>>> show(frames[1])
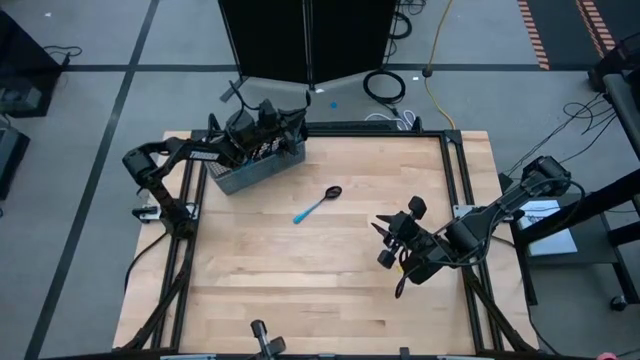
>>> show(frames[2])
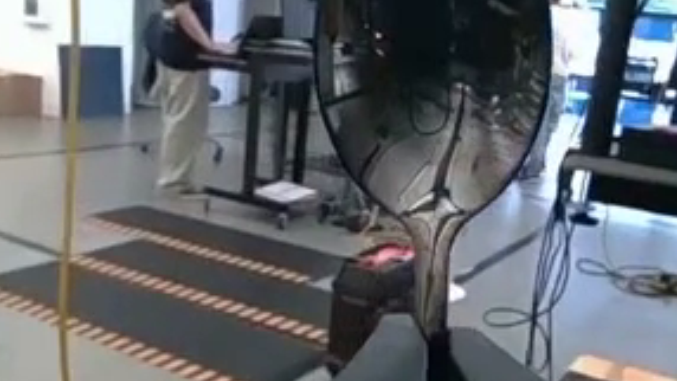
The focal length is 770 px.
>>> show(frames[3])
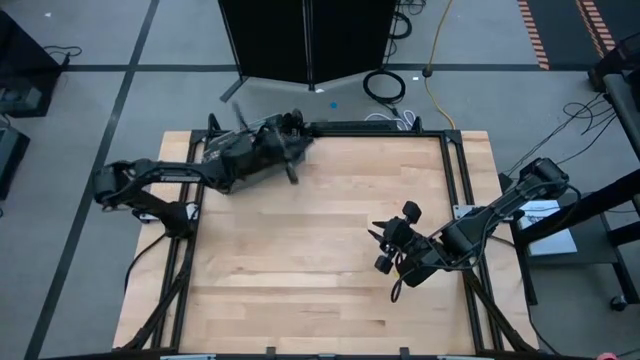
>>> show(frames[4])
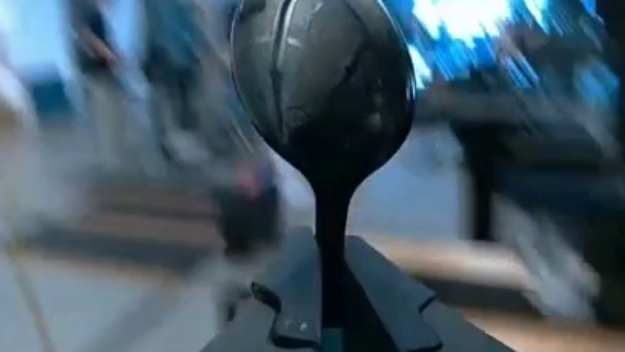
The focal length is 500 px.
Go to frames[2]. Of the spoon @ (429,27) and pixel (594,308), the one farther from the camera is pixel (594,308).
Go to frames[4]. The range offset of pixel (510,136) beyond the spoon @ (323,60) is 0.97 m.
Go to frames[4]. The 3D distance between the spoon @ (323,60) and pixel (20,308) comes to 2.42 m.
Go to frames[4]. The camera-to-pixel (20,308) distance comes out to 2.07 m.
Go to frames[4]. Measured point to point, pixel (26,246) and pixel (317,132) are 3.02 m apart.
